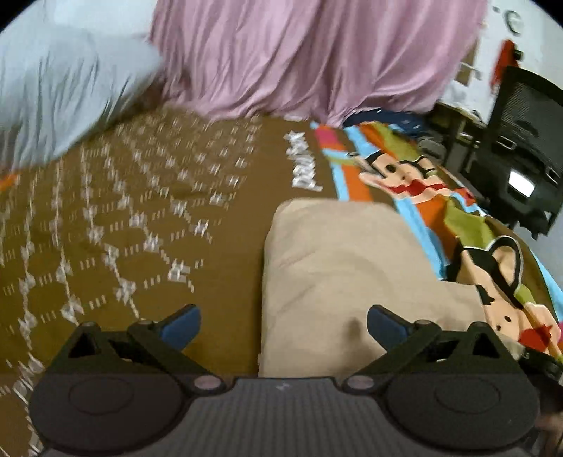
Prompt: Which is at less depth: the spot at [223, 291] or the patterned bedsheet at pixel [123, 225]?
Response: the spot at [223, 291]

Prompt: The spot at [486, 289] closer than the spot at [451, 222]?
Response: yes

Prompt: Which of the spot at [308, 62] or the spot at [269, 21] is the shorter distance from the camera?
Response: the spot at [269, 21]

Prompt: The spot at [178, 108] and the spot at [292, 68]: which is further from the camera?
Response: the spot at [292, 68]

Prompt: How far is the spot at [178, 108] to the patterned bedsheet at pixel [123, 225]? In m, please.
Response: 0.746 m

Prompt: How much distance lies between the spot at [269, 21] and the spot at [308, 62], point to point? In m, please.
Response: 0.308 m

